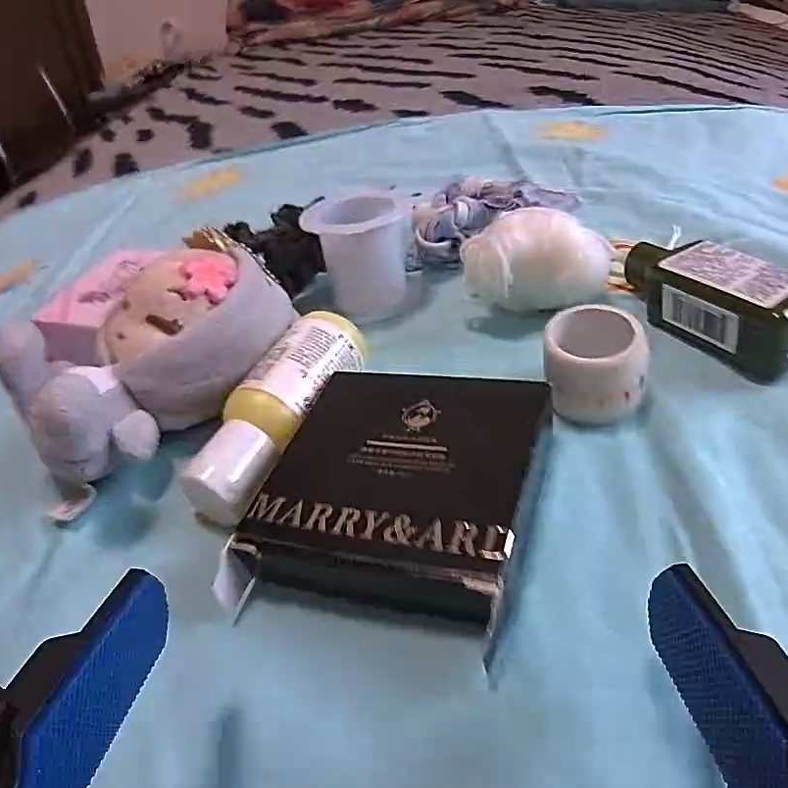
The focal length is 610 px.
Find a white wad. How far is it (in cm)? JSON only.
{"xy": [536, 259], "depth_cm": 20.9}
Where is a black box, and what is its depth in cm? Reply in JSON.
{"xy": [405, 469], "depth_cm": 15.5}
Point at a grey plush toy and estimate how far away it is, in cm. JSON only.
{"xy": [169, 352], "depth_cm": 19.2}
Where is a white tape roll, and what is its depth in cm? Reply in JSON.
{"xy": [594, 363], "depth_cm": 17.1}
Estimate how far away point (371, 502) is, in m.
0.148
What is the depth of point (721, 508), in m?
0.145
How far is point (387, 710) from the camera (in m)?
0.125
